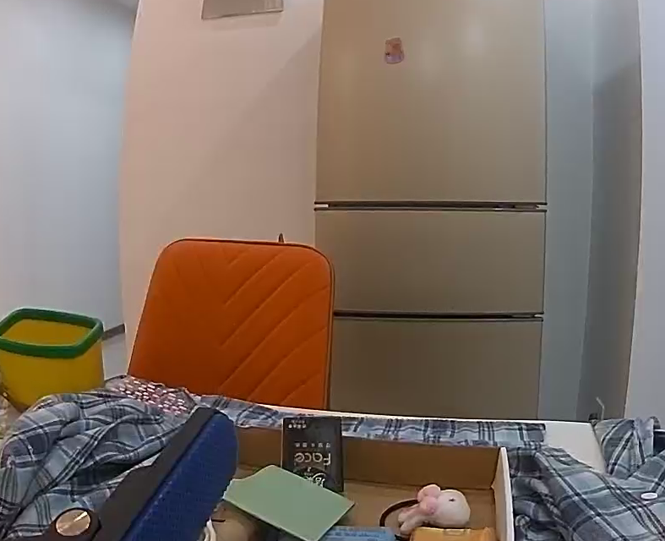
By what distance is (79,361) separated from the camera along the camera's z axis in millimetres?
525

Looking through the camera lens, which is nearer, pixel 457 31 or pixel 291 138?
pixel 457 31

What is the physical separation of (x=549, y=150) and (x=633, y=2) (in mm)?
569

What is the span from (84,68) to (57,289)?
1412 millimetres

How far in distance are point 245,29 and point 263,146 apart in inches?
17.23

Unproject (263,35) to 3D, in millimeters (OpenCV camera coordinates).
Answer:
(-273, -800, 1670)

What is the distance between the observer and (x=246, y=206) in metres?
1.743

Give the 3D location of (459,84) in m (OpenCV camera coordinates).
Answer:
(0.268, -0.414, 1.072)

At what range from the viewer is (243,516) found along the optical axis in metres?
0.295

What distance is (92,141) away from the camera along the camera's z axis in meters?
3.201

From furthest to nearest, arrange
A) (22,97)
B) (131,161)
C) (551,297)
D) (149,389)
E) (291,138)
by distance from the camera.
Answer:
(22,97)
(131,161)
(291,138)
(551,297)
(149,389)

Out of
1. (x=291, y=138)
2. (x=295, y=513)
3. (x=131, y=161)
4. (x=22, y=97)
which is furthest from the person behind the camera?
(x=22, y=97)

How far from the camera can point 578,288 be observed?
1542mm

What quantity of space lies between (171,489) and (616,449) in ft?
1.470

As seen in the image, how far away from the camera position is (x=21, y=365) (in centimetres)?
50.5

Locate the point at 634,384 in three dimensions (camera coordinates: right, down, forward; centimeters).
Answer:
(74.2, 29.5, 112.1)

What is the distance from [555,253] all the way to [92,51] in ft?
10.350

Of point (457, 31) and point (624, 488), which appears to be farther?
point (457, 31)

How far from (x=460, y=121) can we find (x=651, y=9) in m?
0.604

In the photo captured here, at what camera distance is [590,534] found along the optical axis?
26.1 cm

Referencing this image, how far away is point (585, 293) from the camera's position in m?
1.533

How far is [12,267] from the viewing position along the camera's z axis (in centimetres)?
261.4

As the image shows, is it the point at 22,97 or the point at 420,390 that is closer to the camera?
the point at 420,390
